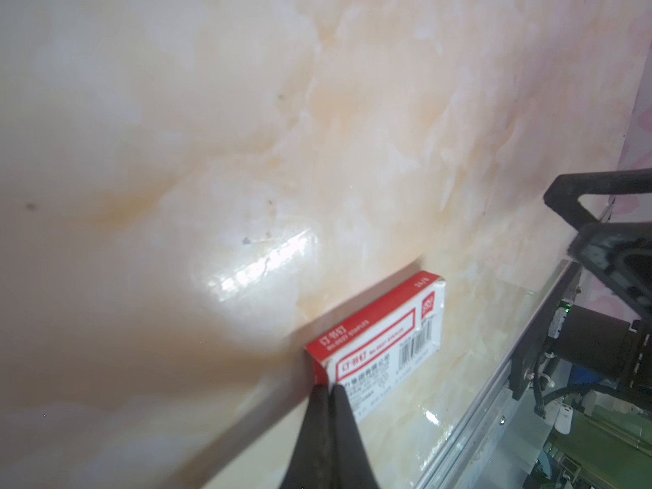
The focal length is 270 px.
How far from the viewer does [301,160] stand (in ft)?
0.253

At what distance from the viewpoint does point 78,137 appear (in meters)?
0.049

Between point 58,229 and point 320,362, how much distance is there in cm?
7.1

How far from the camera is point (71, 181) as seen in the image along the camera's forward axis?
4.9cm

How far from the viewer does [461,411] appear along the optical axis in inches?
8.71

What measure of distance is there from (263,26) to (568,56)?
227mm

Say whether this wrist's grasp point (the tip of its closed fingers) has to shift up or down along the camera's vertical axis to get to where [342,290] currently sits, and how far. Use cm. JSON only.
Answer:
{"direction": "up", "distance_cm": 3.5}

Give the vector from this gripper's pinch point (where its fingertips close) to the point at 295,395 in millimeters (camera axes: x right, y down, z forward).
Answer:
(-11, 0, 3)

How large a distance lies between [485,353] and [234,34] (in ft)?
0.846

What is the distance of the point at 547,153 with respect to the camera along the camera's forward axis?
0.667ft

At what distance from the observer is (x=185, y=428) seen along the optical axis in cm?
7.5

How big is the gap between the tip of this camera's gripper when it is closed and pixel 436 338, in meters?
0.064

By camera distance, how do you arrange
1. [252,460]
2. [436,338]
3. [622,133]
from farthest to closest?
[622,133] → [436,338] → [252,460]

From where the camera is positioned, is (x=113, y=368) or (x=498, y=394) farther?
(x=498, y=394)

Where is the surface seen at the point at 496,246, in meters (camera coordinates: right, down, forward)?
(0.115, 0.001, 0.184)

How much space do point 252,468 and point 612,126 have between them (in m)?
0.480

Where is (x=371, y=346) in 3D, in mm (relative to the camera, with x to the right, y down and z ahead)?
(17, 35, 99)

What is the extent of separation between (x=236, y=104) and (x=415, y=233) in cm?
8.7

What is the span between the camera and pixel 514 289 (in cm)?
23.4

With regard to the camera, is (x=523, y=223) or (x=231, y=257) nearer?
(x=231, y=257)

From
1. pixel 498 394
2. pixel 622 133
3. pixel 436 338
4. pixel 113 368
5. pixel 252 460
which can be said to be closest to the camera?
pixel 113 368

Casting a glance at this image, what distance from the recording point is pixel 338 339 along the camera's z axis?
0.312ft

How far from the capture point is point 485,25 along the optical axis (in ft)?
0.382

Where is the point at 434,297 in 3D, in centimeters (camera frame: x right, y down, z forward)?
(4.8, 2.2, 12.1)

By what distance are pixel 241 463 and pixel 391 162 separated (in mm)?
108

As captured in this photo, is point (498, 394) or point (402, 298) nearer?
point (402, 298)

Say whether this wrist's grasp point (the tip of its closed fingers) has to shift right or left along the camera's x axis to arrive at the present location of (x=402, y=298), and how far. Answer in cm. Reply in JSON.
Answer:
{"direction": "right", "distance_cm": 3.1}
